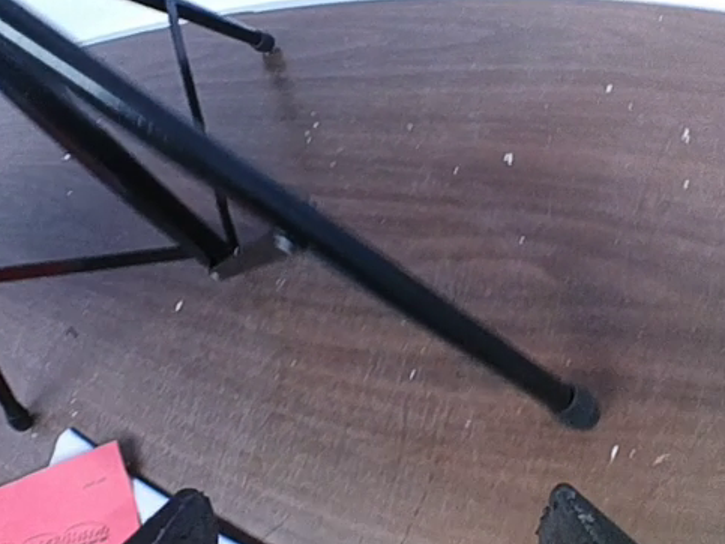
Would the fingertips move past the paper at [33, 534] with the gripper advancing 20 cm?
(1) Yes
(2) No
=> 1
Is the paper at [33, 534] currently positioned left of the claw?
(1) No
(2) Yes
=> 2
Considering only down and up in the image, which one backs the gripper off from the paper at [33, 534]?
(1) up
(2) down
=> 1
